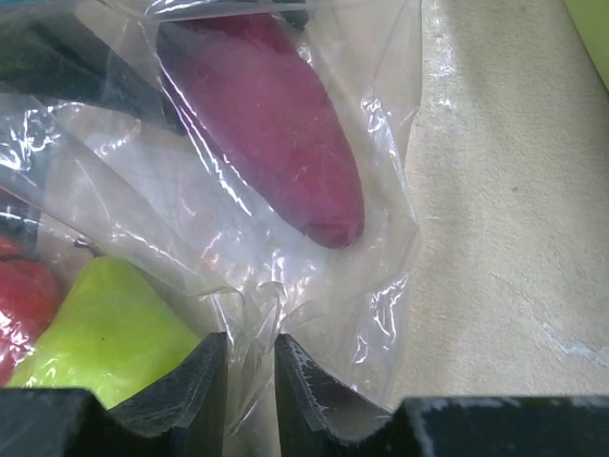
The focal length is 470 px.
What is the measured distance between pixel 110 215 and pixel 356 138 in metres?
0.108

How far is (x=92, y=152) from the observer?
0.667ft

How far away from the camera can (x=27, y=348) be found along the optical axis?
157 mm

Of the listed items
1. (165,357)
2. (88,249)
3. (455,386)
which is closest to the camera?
(165,357)

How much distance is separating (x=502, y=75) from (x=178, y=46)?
12.6cm

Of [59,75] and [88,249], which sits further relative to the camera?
[88,249]

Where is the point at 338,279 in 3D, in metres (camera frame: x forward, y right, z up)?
(0.184, 0.013, -0.019)

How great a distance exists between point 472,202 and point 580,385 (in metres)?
0.070

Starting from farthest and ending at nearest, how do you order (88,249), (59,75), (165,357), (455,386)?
1. (88,249)
2. (455,386)
3. (165,357)
4. (59,75)

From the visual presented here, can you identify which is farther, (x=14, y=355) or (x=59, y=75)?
(x=14, y=355)

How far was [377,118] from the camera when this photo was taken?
0.188 m

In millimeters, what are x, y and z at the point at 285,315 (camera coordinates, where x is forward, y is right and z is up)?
(185, -8, -34)

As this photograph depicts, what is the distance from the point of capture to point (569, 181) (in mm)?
175

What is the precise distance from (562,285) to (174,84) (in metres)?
0.162

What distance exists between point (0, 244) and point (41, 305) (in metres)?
0.038

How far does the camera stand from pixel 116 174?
0.201 meters

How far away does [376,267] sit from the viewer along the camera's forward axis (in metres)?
0.183

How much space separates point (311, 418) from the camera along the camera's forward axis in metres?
0.078

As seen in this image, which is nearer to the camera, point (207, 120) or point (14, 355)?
point (14, 355)

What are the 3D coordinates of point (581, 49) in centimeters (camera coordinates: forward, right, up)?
(17.9, 9.9, 6.4)

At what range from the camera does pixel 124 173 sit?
20.1 centimetres

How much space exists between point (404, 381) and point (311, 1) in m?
0.152

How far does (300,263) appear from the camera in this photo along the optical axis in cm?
18.6
